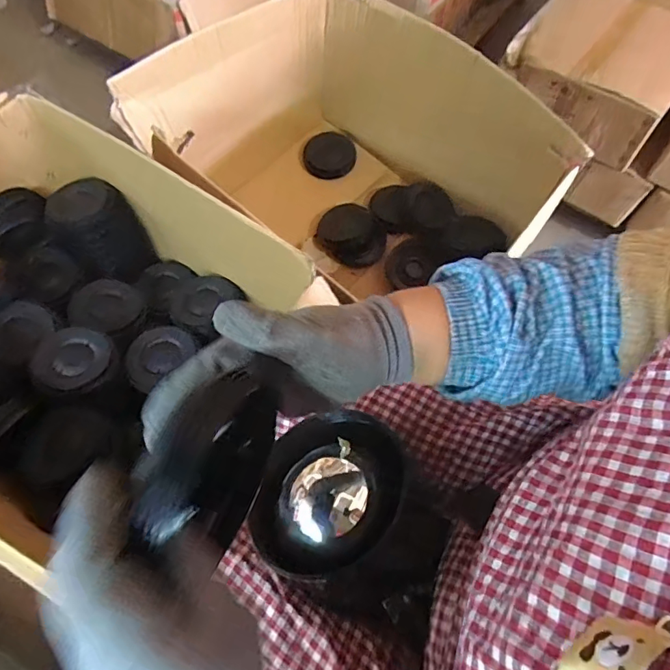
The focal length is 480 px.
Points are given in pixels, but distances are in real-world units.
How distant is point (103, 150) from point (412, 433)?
0.655 m

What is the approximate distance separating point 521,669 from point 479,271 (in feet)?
0.705

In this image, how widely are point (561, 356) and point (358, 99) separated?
927mm

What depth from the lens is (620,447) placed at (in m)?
0.244

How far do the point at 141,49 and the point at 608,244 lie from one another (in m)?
1.727

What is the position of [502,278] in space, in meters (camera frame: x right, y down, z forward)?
(0.109, -0.037, 0.314)

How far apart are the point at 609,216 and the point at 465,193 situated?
522 millimetres

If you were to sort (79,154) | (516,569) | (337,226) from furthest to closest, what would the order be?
1. (337,226)
2. (79,154)
3. (516,569)

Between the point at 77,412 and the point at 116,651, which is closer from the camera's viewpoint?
the point at 116,651

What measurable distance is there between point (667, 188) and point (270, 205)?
108.6cm

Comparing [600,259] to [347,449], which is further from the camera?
[347,449]

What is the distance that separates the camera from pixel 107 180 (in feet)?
2.814

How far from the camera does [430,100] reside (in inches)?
40.37

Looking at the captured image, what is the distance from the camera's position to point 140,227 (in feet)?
3.051

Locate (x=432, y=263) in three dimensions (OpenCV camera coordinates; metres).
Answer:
(0.213, -0.156, 1.048)

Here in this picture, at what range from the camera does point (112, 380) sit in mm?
743

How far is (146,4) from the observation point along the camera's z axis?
1.457 meters

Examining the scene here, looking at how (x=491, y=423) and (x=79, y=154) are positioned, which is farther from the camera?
(x=79, y=154)

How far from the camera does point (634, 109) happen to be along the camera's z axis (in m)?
1.247

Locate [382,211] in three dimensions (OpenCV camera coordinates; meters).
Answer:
(0.107, -0.275, 1.075)

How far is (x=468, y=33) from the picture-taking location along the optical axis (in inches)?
84.88

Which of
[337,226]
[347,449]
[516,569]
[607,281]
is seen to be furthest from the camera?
[337,226]

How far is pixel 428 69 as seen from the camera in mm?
948
